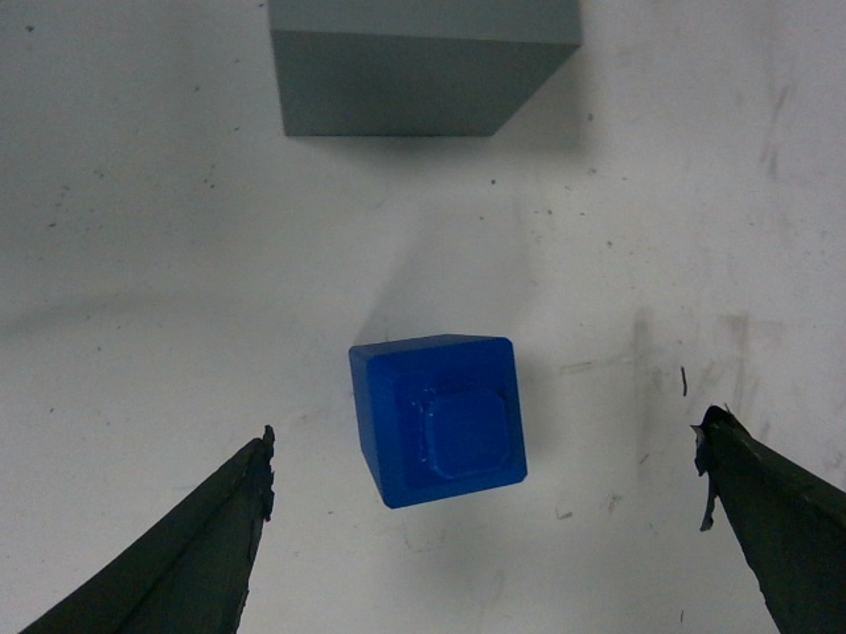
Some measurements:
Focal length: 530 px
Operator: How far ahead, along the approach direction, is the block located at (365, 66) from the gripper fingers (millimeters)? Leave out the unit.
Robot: 101
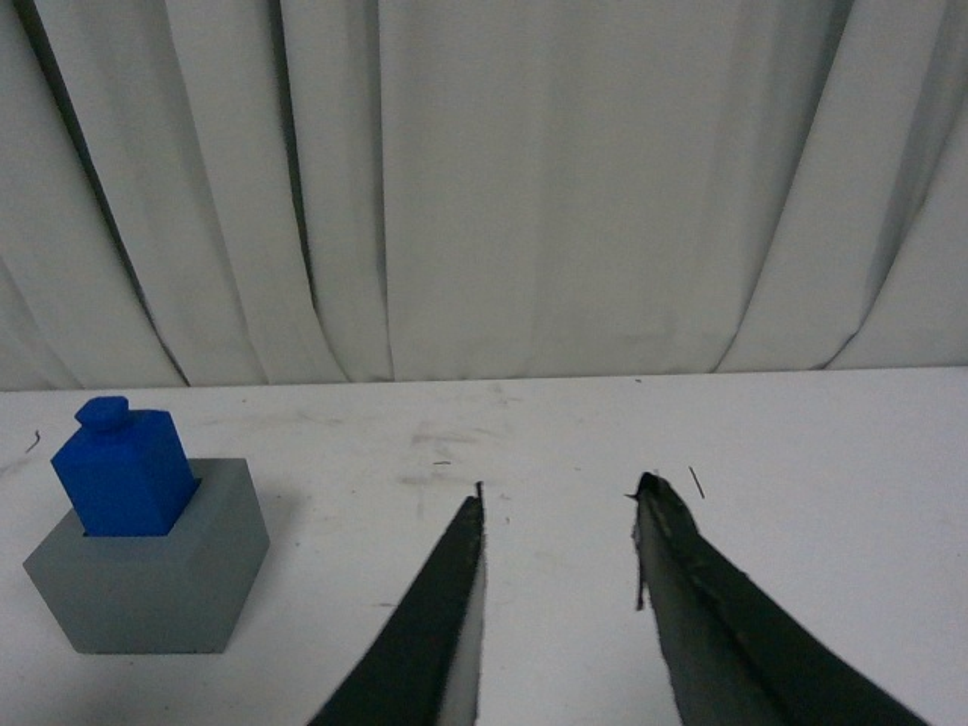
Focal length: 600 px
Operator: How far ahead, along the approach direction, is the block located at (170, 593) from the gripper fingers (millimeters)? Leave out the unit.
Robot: 151
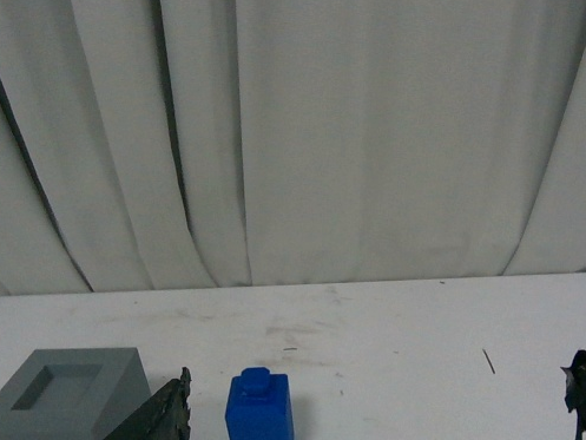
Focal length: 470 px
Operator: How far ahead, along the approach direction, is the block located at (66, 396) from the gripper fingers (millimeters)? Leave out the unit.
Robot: 196
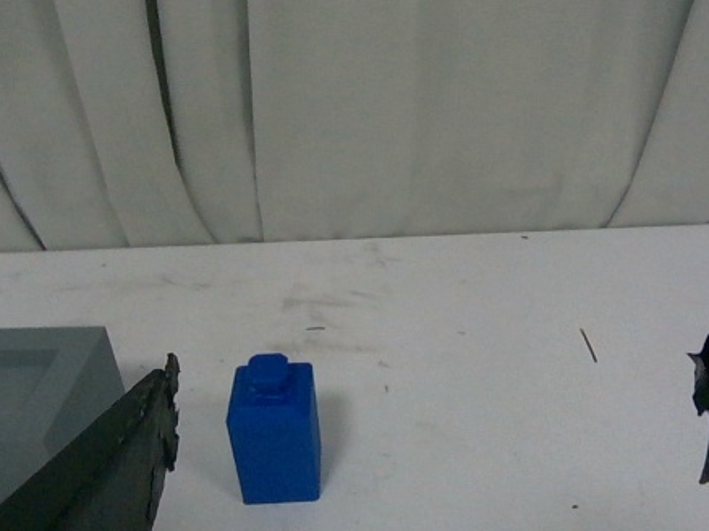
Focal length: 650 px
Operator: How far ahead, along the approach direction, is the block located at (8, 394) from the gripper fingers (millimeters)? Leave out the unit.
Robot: 195
